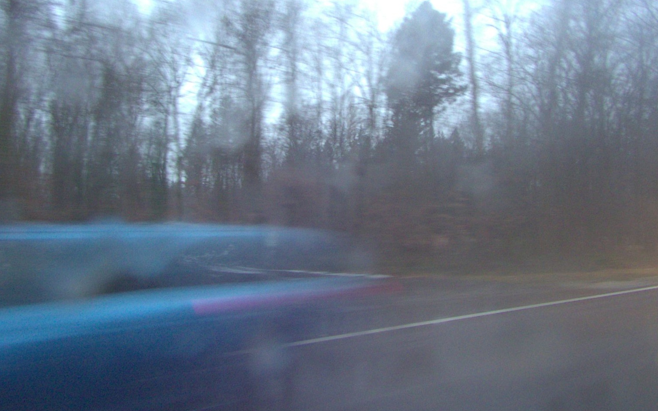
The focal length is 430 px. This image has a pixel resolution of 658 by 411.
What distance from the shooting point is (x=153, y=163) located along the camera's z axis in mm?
17414

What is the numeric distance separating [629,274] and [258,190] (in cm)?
1710

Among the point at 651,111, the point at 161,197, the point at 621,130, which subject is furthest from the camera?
the point at 651,111

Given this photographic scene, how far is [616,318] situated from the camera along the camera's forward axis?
21.6ft

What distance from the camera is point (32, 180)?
14.3 meters

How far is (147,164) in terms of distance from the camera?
17.4 m

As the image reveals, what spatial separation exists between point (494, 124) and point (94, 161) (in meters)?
19.8

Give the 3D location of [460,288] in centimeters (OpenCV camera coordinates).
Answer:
(287, 177, 962)

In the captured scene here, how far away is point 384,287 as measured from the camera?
11.9 ft

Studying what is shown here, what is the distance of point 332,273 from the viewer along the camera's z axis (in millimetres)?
3414

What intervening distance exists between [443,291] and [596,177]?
2586 cm

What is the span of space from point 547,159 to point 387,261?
23.3m

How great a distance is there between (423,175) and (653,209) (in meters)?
21.1

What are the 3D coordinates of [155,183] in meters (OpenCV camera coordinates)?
(-7.24, -0.90, 17.48)

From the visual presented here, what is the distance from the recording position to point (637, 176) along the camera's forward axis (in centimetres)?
2313

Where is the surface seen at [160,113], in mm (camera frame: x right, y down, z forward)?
(-7022, -3691, 17479)

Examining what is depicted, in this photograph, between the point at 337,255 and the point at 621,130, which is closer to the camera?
the point at 337,255

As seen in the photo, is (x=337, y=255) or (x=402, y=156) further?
(x=402, y=156)

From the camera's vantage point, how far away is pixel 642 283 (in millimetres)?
10643

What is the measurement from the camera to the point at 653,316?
268 inches

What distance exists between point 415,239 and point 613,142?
447 inches

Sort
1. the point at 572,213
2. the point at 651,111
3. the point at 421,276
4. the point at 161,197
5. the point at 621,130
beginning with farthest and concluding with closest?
the point at 572,213
the point at 651,111
the point at 621,130
the point at 161,197
the point at 421,276

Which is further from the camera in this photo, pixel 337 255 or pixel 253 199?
pixel 253 199
